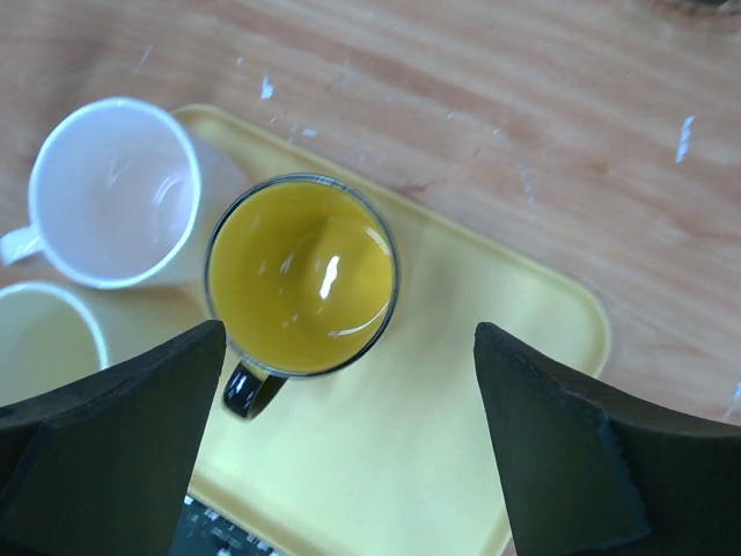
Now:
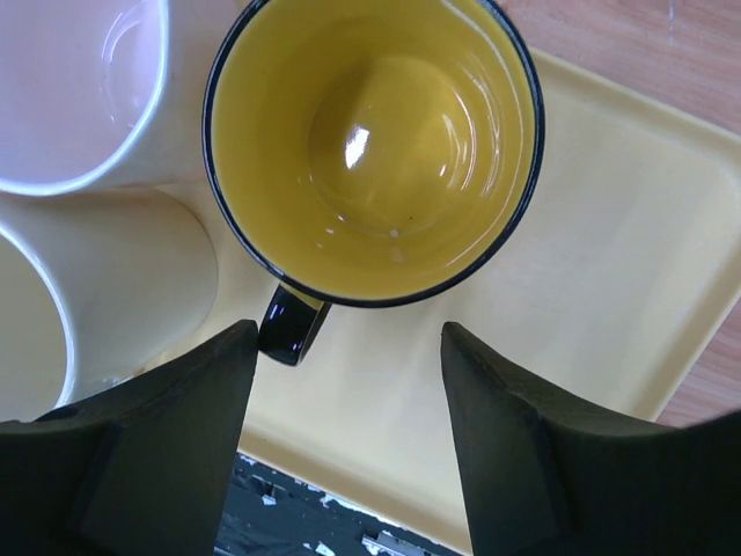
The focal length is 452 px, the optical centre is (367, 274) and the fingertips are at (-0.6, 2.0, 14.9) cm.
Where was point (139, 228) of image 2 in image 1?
[161, 315]
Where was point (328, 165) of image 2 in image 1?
[294, 284]
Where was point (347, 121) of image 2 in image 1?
[310, 256]
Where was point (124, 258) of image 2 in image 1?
[148, 334]
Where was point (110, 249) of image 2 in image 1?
[140, 326]
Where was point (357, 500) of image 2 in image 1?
[286, 547]
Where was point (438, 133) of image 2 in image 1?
[371, 268]
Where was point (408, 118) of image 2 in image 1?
[353, 255]
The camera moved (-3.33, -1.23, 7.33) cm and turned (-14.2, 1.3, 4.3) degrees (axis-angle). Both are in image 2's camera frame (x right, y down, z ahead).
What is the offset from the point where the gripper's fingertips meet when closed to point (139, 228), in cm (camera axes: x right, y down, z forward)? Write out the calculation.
Same point in image 1: (161, 315)
Lens distortion: small, but the parallax is too slight for a reliable depth
Depth ≈ 17.2 cm
Right of the camera = (x - centre x) · depth / focal length = (139 - 367) · 17.2 / 452 = -8.7 cm
Down from the camera = (y - centre y) · depth / focal length = (228 - 274) · 17.2 / 452 = -1.8 cm
Offset = (right, down, depth) - fingertips = (-8.7, -1.8, 17.2) - (-0.6, 2.0, 14.9) = (-8.1, -3.8, 2.3) cm
Between the fingers? no
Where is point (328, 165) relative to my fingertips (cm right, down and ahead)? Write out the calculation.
Same point in image 1: (294, 284)
Lens distortion: small
With the camera's turn undone = (294, 284) rotated by (14.2, -1.3, -4.3) degrees = (278, 176)
Shift in x = 278 - 328 = -50 px
Pixels from centre = 278 - 367 = -89 px
Depth = (focal length · move right - pixels from centre · move ahead) / shift = (452 · (-3.33) - (-89) · 7.33) / (-50) = (-1505.16 - (-652.37)) / (-50) = -852.79 / (-50) = 17.1 cm
Right of the camera = (x - centre x) · depth / focal length = (328 - 367) · 17.1 / 452 = -1.5 cm
Down from the camera = (y - centre y) · depth / focal length = (165 - 274) · 17.1 / 452 = -4.1 cm
Offset = (right, down, depth) - fingertips = (-1.5, -4.1, 17.1) - (-0.6, 2.0, 14.9) = (-0.9, -6.1, 2.2) cm
Between the fingers? no
